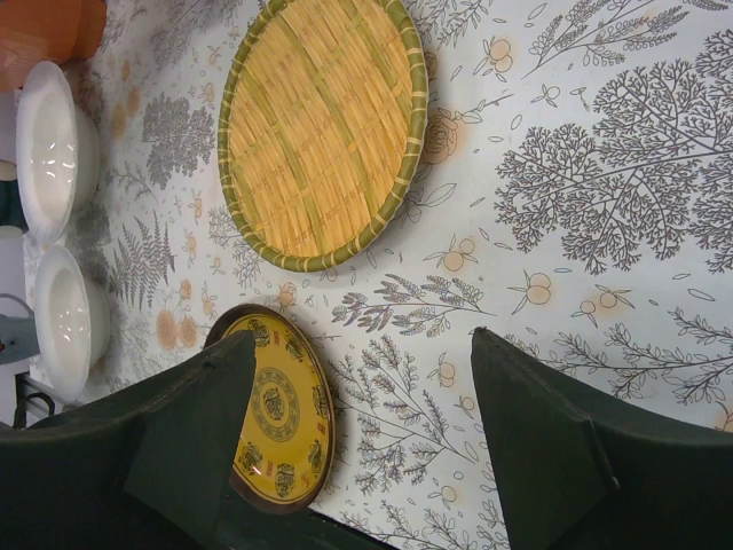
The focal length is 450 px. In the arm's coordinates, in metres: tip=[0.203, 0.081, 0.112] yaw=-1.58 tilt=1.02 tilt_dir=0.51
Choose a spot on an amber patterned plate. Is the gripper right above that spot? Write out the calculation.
Amber patterned plate: pixel (283, 455)
Spot straight below the gripper: (492, 311)
Offset right in the image ≈ -0.158 m
Offset up in the image ≈ -0.116 m
Image right, in the arm's axes = (cos(yaw), sin(yaw)) = (cos(-1.58), sin(-1.58)) = (-0.009, -1.000)
Image up, in the arm's axes = (-sin(yaw), cos(yaw)) = (1.000, -0.009)
Move = offset right * image right + offset up * image up = -0.158 * (-0.009, -1.000) + (-0.116) * (1.000, -0.009) = (-0.115, 0.159) m
New position = tip + move = (0.203, 0.081) + (-0.115, 0.159) = (0.088, 0.240) m
Length of the move = sqrt((-0.115)^2 + 0.159^2) = 0.196 m
Lined up (within 0.02 m)? 0.196 >= 0.02, so no
